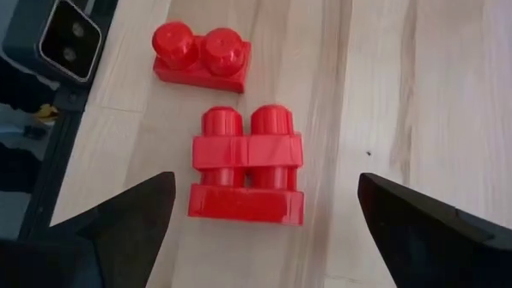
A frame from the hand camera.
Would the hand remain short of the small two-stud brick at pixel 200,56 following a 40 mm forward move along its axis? Yes.
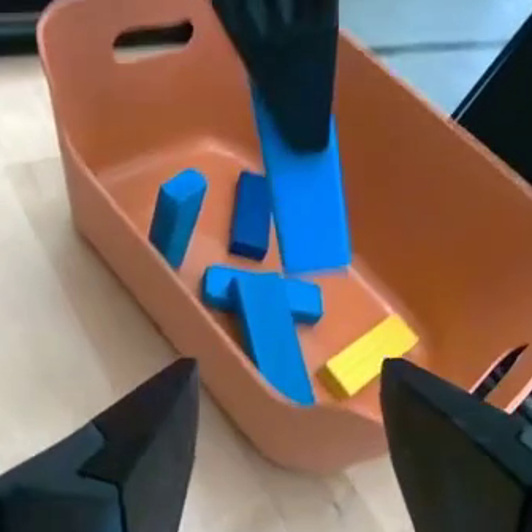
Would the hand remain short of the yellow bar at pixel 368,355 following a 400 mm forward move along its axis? No.
